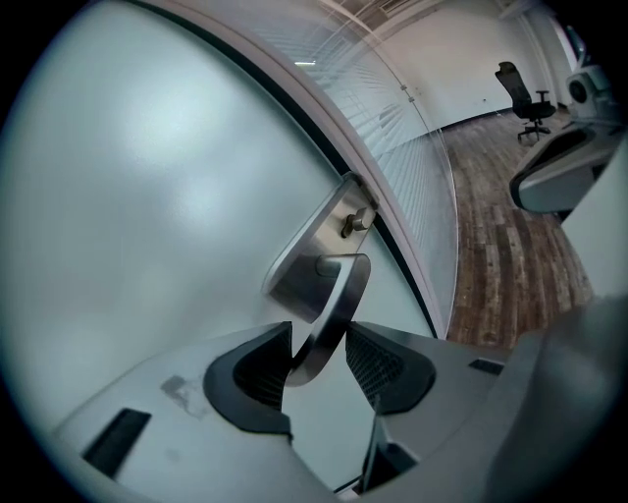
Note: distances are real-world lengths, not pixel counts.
The distance separating pixel (269, 260) and pixel (255, 228) is roughly 3.5 centimetres.
The distance of pixel (238, 257) from pixel (250, 149) is about 11.4 centimetres.
Pixel (319, 334) lies at a distance from pixel (207, 297) of about 10.1 centimetres.
Looking through the camera, pixel (207, 297) is about 10.9 centimetres away.
From the viewpoint of this photo, pixel (319, 334) is 8.2 centimetres away.
The picture puts pixel (255, 228) at a depth of 13.7 centimetres.
The camera is separated from pixel (250, 149) by 13.3 centimetres.
The picture puts pixel (238, 257) at a depth of 12.7 centimetres.
